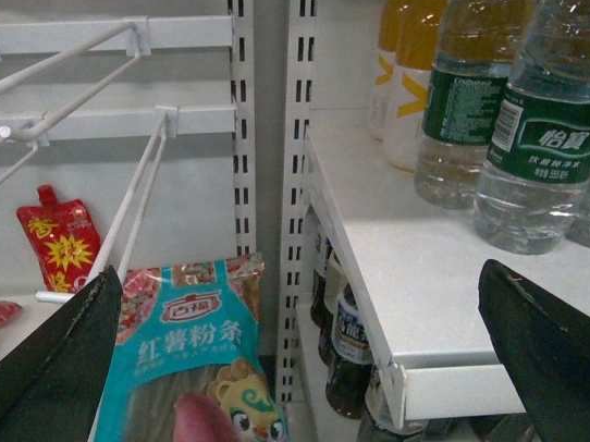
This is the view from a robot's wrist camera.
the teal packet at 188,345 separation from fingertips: 423 millimetres.
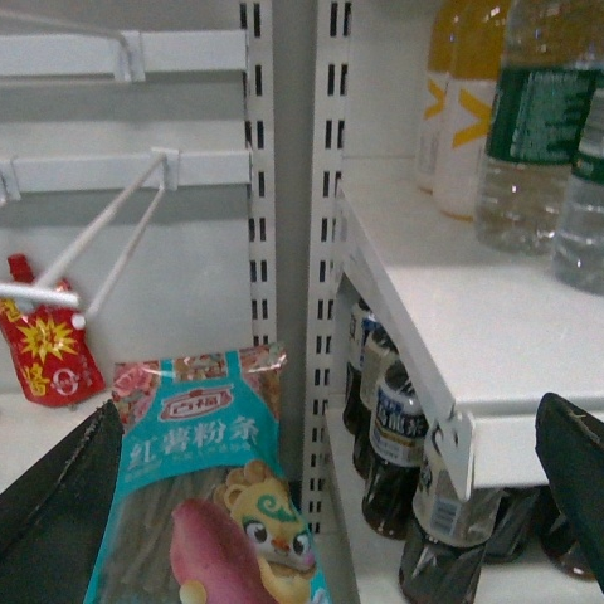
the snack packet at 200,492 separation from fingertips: 335 millimetres.
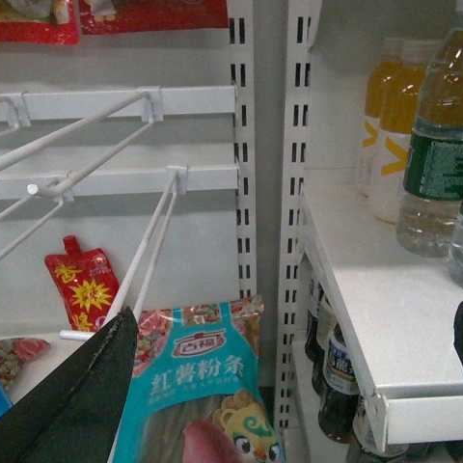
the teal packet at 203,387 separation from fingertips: 411 millimetres.
